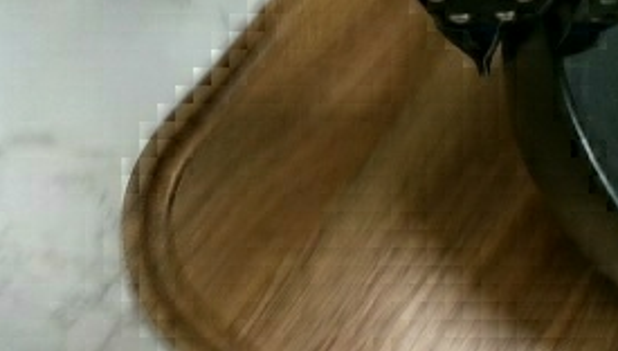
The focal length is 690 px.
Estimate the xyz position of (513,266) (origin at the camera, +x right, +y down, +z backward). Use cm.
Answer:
(6.8, 3.0, -22.6)

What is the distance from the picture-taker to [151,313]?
229mm

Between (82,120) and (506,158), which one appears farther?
(82,120)

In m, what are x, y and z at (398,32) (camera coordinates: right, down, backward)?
(0.033, -0.053, -0.256)

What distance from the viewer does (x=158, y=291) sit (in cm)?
23.1

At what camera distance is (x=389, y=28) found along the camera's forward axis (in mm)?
257

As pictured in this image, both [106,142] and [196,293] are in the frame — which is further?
[106,142]

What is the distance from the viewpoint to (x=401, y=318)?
22.3cm

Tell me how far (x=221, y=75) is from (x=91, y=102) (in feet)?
0.180

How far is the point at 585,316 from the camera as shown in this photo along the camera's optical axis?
218mm

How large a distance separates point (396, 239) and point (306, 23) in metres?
0.088

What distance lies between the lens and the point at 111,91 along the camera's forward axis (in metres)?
0.274

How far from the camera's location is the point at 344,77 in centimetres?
25.2

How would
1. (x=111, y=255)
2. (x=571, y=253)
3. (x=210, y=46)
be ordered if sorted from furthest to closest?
(x=210, y=46)
(x=111, y=255)
(x=571, y=253)

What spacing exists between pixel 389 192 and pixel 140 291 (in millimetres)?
88

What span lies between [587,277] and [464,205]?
0.047 m

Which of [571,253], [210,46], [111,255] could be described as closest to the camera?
[571,253]

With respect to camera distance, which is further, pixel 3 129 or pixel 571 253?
pixel 3 129

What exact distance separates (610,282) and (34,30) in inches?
9.24

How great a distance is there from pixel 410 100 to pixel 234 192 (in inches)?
2.76

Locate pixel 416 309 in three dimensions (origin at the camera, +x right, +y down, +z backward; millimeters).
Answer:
(35, 44, -224)

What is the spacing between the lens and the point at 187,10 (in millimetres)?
283

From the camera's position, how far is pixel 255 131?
0.247 metres
